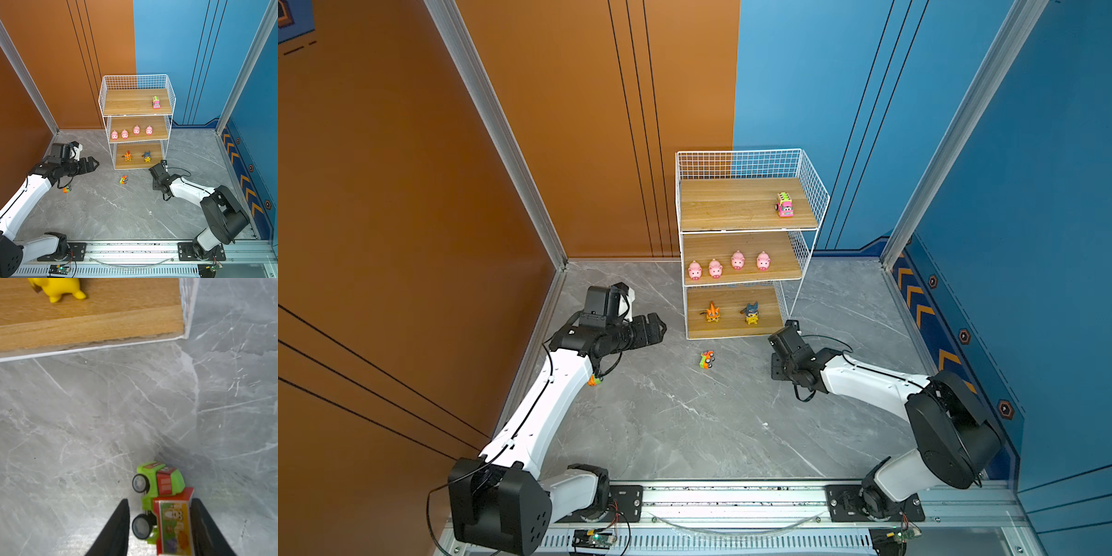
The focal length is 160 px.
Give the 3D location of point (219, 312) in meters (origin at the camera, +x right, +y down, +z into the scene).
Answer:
(0.074, -0.089, 0.137)

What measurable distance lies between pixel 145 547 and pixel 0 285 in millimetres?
240

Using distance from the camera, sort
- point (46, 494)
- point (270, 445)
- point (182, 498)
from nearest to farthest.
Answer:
1. point (182, 498)
2. point (270, 445)
3. point (46, 494)

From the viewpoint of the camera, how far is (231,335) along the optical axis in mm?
133

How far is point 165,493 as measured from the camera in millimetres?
98

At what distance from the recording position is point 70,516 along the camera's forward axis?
0.140 m

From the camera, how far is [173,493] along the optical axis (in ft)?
0.322

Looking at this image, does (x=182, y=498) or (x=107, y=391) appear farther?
(x=107, y=391)

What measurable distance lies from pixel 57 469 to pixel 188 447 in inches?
4.33

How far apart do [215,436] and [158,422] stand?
0.158 feet

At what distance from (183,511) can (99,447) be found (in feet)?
0.270

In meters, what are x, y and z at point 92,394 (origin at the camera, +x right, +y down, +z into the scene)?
(-0.040, -0.019, 0.148)

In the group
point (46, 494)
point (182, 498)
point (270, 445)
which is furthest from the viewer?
point (46, 494)

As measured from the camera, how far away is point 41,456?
0.149 metres

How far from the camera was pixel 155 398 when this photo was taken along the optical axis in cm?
13.9

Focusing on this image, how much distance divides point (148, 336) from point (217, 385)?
69mm

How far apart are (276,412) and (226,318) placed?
0.292ft

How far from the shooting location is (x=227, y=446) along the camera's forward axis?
12.5 cm

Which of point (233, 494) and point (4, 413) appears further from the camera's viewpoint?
point (4, 413)

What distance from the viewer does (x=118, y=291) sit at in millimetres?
139

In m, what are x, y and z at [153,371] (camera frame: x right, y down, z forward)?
(0.013, -0.038, 0.141)

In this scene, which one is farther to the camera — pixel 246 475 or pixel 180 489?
pixel 246 475

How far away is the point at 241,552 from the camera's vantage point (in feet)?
0.380
